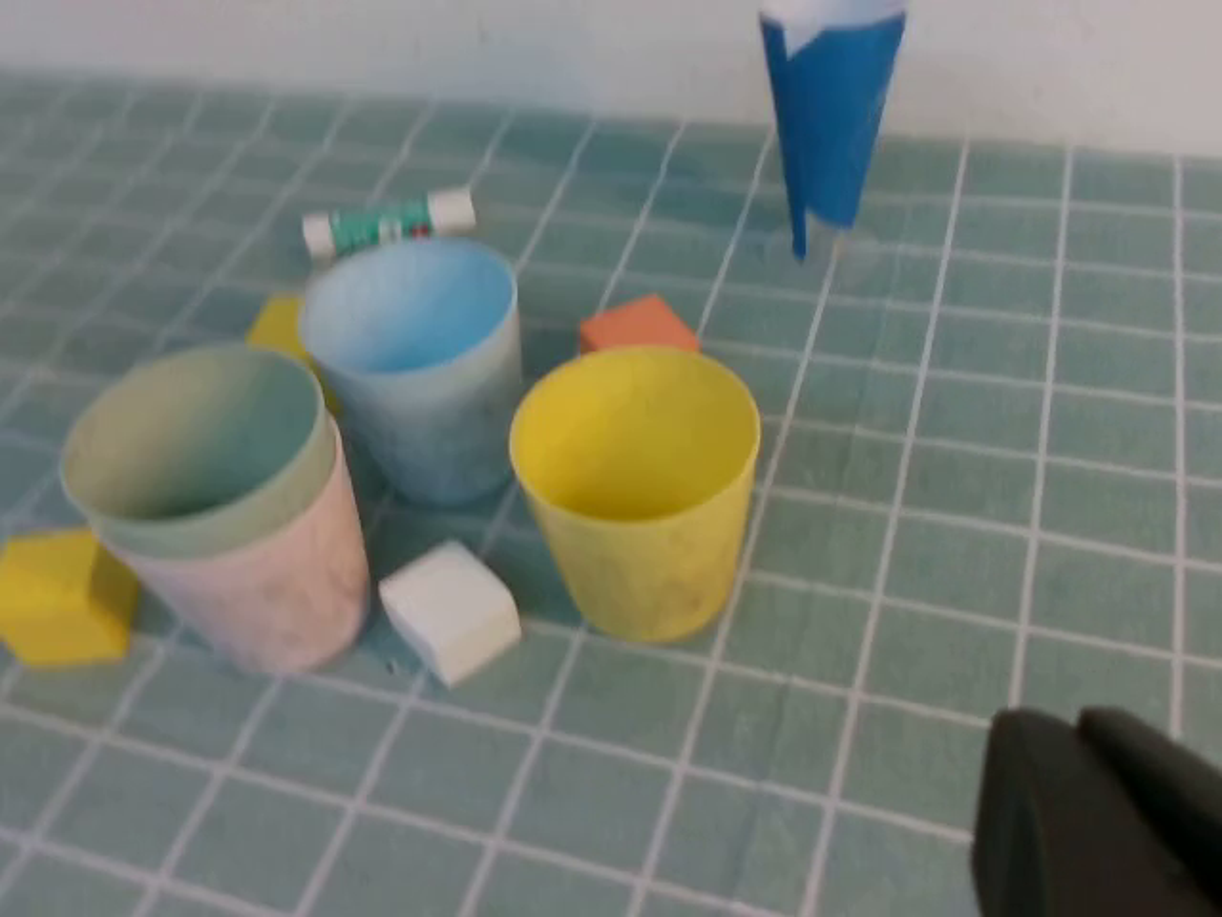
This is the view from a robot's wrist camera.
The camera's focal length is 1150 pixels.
- To tow the pale green plastic cup located at column 201, row 453 closer to the centre of the photo, which side of it should the rope be tied to, left or right?
- right
- Scanning the image like a line of Arabic text, which would you come to first, the yellow cup located at column 634, row 444 or the yellow cube located at column 69, row 597?
- the yellow cup
- Picture this frame reflected across its vertical center line. On which side of the pale pink cup located at column 277, row 602, right or left, does the yellow cup located at column 634, row 444 land?
- left
- A horizontal scan of the image sees the yellow cube located at column 69, row 597 before the pale pink cup located at column 277, row 602. At which edge, right or left, does the scan finish?
- right
- Would it be a mistake to describe the pale green plastic cup located at column 201, row 453 as being to the right of the light blue cup located at column 409, row 325 in this photo?
- yes
